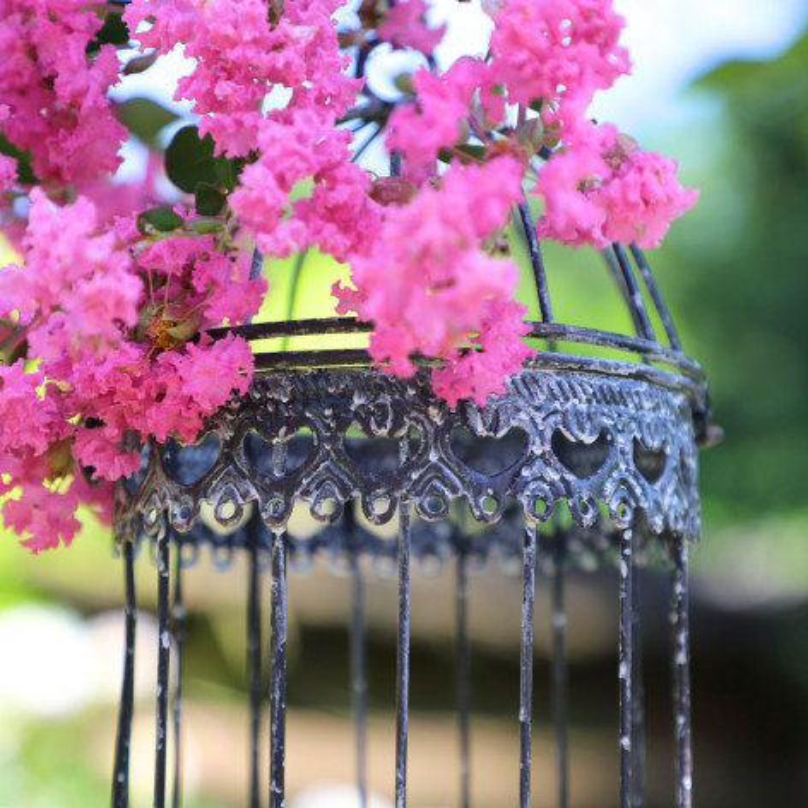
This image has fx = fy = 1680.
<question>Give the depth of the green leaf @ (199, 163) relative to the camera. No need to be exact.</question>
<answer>59 cm</answer>
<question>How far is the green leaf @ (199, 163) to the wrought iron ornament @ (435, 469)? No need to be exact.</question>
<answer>14 cm</answer>
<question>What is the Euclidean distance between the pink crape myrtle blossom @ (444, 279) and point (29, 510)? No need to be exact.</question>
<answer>20 cm</answer>
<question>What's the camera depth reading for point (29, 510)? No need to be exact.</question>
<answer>57 cm</answer>
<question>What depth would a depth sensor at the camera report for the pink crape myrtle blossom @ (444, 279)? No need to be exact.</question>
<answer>45 cm</answer>
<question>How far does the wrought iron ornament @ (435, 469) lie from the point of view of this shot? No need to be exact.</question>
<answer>53 cm</answer>
